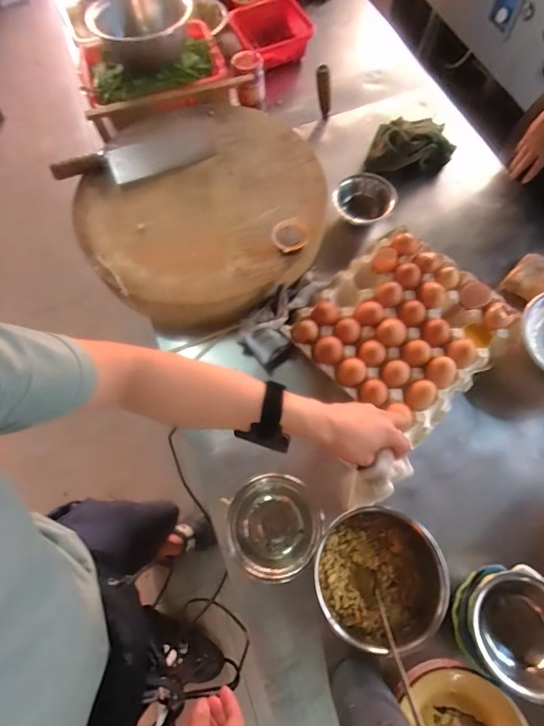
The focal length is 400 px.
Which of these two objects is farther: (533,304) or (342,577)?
(533,304)

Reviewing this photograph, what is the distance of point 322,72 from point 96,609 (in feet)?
3.415

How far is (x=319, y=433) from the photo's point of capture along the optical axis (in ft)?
1.480

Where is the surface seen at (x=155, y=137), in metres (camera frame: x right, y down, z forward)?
(-0.249, -0.481, 0.845)

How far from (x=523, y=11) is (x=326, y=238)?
171.0 cm

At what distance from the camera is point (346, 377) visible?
613 mm

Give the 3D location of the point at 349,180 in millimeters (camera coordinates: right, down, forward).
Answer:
(160, -375, 814)

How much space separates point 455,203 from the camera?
33.02 inches

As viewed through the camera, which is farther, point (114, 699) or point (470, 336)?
point (470, 336)

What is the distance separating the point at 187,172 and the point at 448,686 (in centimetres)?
92.0

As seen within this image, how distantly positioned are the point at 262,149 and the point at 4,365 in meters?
0.698

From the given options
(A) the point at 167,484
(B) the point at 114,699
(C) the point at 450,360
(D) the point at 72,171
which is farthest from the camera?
(A) the point at 167,484

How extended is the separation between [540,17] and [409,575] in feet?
7.196

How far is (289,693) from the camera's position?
0.529 m

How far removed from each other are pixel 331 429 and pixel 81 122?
2.697 metres

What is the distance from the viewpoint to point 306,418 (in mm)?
446

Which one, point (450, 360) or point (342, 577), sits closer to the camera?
point (342, 577)

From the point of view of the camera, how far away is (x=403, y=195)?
87.1 centimetres

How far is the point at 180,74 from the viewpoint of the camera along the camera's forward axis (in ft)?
3.009

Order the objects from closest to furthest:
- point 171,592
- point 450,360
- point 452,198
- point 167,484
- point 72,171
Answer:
point 450,360
point 72,171
point 452,198
point 171,592
point 167,484

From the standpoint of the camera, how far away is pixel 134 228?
28.28 inches

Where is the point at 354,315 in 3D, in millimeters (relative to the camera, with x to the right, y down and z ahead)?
(143, -82, 684)

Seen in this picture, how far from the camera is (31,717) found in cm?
28.2
